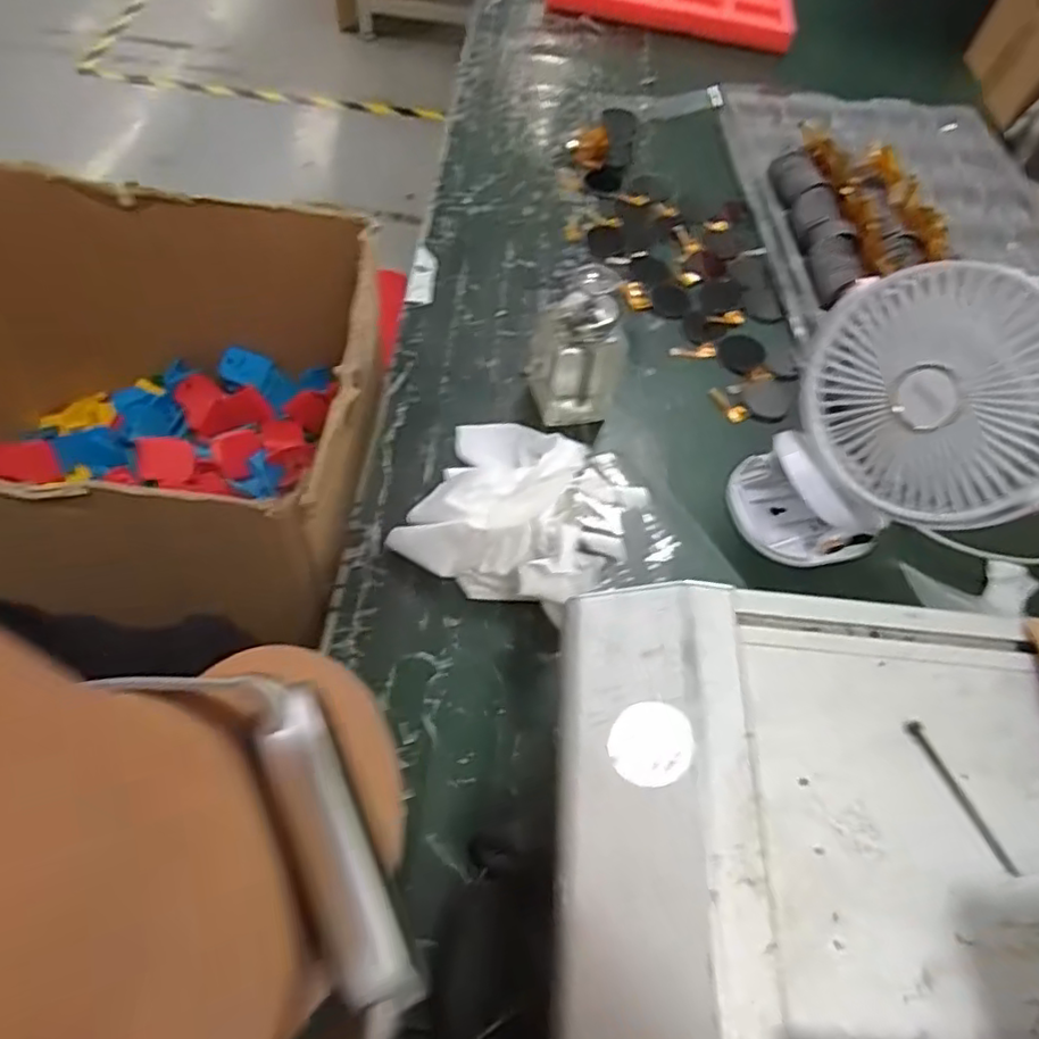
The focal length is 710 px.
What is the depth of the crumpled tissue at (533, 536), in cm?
46.4
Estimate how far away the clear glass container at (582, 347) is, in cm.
50.9
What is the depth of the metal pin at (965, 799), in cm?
27.2
